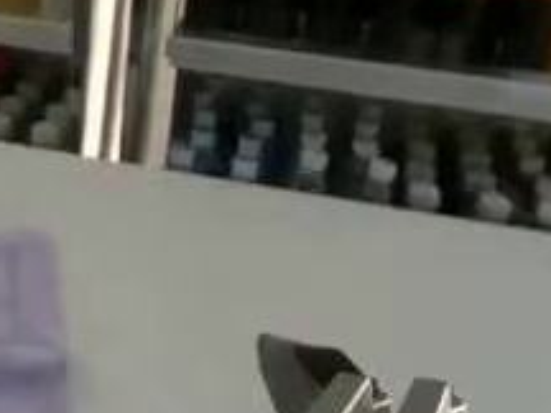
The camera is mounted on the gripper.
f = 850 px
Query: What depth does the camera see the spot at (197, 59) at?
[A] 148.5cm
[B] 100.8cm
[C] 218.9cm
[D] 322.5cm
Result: [B] 100.8cm
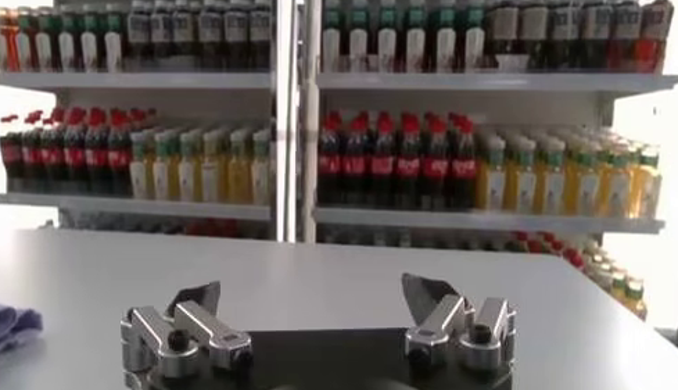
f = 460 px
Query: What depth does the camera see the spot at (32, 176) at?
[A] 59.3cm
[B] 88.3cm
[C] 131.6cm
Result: [C] 131.6cm
